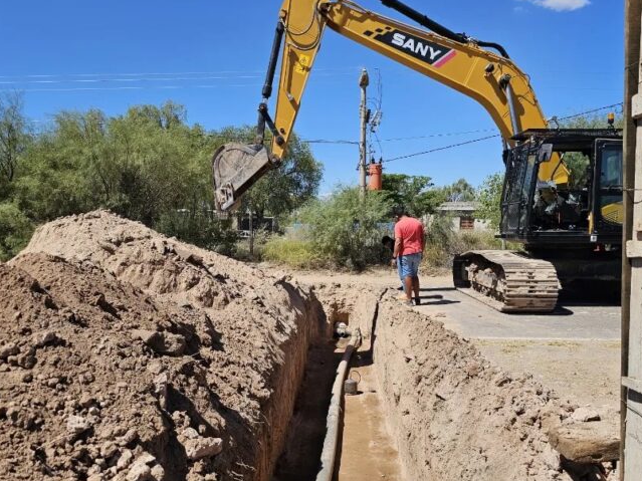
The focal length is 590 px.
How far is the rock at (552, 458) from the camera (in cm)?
392.6
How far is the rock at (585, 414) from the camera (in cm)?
421.1
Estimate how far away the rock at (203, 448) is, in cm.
376.6
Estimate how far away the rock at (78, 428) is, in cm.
333.8
